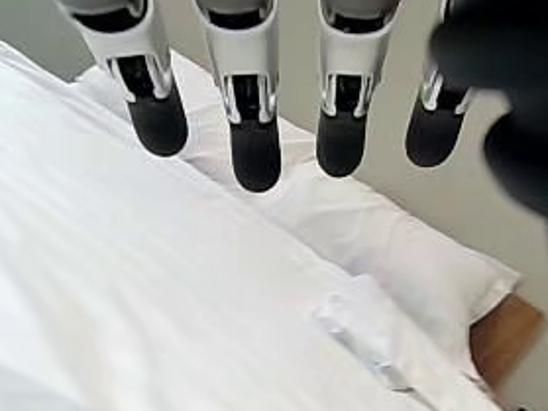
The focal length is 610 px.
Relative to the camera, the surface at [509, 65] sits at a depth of 3 inches.
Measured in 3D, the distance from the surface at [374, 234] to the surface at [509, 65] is 51 inches.
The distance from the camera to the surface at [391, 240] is 54 inches.
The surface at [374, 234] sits 53 inches from the camera.
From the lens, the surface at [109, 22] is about 6 inches away.
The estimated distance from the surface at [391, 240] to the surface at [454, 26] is 52 inches.
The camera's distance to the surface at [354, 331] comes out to 30 inches.
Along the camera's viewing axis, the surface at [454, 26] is 3 inches out.
